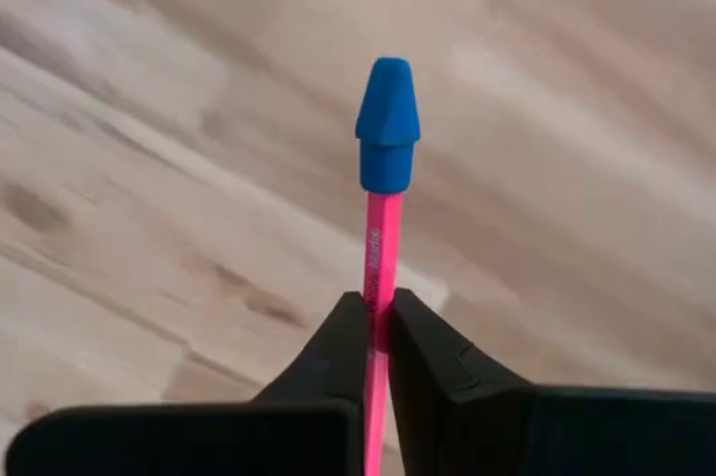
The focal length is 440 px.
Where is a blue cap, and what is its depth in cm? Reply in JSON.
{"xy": [387, 124], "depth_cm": 8.7}
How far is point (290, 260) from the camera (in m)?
0.216
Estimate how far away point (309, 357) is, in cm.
7.0
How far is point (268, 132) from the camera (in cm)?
20.6
